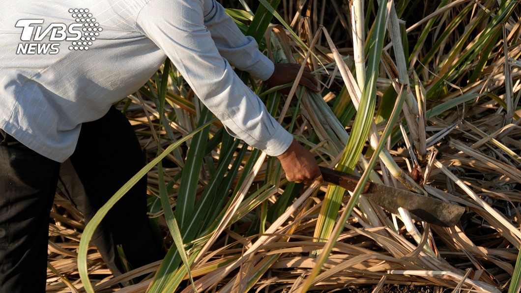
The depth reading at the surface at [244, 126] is 2.18 m.
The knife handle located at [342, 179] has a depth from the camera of 2.33 m.
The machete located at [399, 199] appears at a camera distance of 2.38 m.
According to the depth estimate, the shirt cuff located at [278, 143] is 2.24 m from the camera.
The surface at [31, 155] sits 2.22 m from the camera.
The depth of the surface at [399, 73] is 2.36 m.
